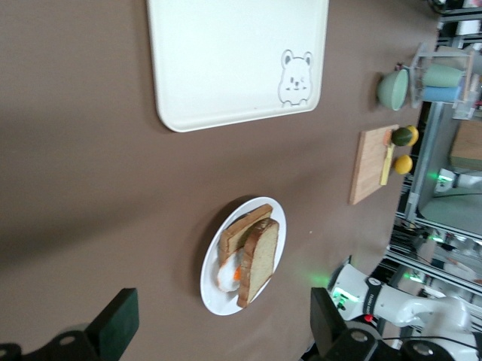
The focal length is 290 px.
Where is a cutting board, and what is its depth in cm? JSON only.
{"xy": [372, 150], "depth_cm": 93.3}
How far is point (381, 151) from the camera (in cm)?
100.9
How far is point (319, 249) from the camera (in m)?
0.85
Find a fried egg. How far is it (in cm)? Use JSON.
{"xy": [230, 270], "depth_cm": 48.9}
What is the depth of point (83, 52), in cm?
27.9
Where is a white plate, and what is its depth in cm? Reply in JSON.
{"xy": [220, 302], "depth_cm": 51.1}
